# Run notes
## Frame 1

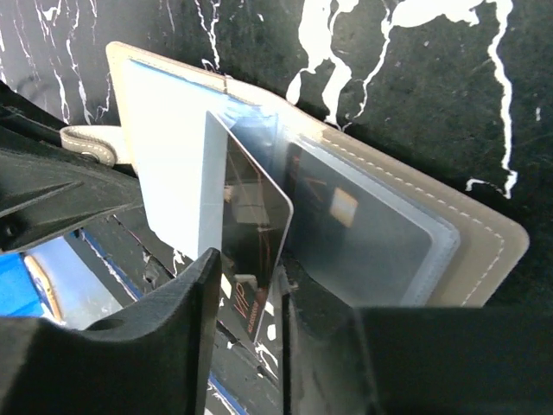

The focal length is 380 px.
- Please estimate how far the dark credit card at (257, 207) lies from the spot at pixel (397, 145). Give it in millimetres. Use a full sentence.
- A string stretched from the dark credit card at (257, 207) to the spot at pixel (397, 145) would measure 46 mm.
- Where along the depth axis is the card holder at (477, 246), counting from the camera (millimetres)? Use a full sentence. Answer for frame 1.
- From the lens, the card holder at (477, 246) is about 91 mm away.
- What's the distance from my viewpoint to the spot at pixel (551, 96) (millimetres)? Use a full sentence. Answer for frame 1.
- The spot at pixel (551, 96) sits 77 mm from the camera.
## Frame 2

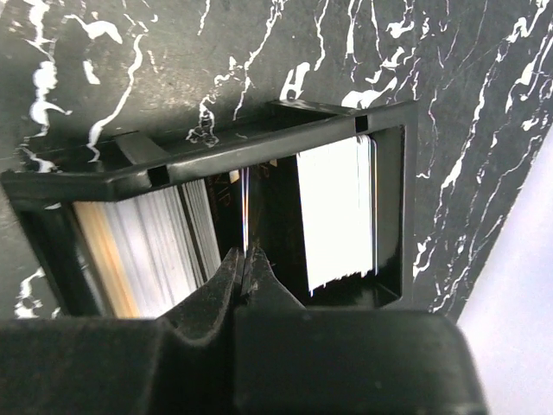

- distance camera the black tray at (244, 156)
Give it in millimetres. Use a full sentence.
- The camera's distance to the black tray at (244, 156) comes out to 143 mm.
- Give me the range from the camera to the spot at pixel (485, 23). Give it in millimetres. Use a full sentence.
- The spot at pixel (485, 23) is at a depth of 290 mm.
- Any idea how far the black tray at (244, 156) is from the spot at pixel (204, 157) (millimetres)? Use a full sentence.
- The Euclidean distance from the black tray at (244, 156) to the spot at pixel (204, 157) measures 16 mm.
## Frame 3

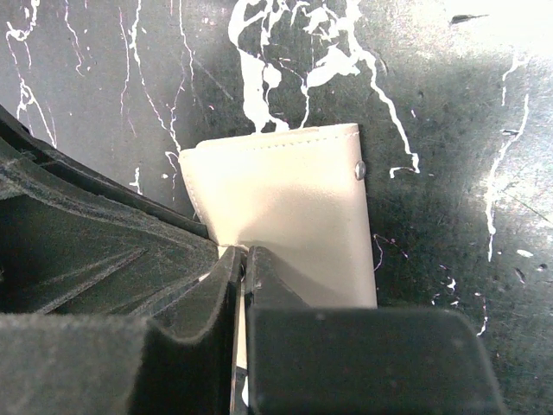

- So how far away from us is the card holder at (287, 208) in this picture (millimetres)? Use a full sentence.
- From the viewpoint of this photo, the card holder at (287, 208) is 139 mm away.
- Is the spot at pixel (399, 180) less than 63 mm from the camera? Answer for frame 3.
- no
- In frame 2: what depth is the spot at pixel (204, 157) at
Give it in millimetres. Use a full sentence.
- In camera coordinates, the spot at pixel (204, 157) has a depth of 135 mm.
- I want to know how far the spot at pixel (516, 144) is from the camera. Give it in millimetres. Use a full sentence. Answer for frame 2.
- Judging by eye, the spot at pixel (516, 144) is 358 mm from the camera.
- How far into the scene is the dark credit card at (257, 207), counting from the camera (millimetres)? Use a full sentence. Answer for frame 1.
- The camera's distance to the dark credit card at (257, 207) comes out to 121 mm.
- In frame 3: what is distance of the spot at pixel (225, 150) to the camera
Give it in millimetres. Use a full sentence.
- The distance between the lens and the spot at pixel (225, 150) is 139 mm.
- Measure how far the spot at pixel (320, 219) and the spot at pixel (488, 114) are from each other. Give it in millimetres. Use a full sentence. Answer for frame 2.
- Measured in 3D, the distance from the spot at pixel (320, 219) to the spot at pixel (488, 114) is 221 mm.
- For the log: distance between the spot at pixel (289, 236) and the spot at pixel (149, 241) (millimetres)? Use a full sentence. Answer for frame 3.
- Taking depth into account, the spot at pixel (289, 236) and the spot at pixel (149, 241) are 52 mm apart.
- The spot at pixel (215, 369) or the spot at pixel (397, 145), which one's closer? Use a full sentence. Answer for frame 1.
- In the comparison between the spot at pixel (397, 145) and the spot at pixel (215, 369), the closer to the camera is the spot at pixel (397, 145).
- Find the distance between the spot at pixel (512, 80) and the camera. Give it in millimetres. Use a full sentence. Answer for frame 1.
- Looking through the camera, the spot at pixel (512, 80) is about 80 mm away.
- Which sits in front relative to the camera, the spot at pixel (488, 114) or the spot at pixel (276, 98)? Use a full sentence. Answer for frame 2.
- Weighing the spot at pixel (488, 114) against the spot at pixel (276, 98) for camera distance, the nearer is the spot at pixel (276, 98).
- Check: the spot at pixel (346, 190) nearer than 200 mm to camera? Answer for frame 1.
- yes
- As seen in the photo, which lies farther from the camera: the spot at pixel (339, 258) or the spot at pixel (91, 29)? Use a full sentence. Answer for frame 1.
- Seen from the camera, of the spot at pixel (339, 258) and the spot at pixel (91, 29) the further one is the spot at pixel (91, 29).
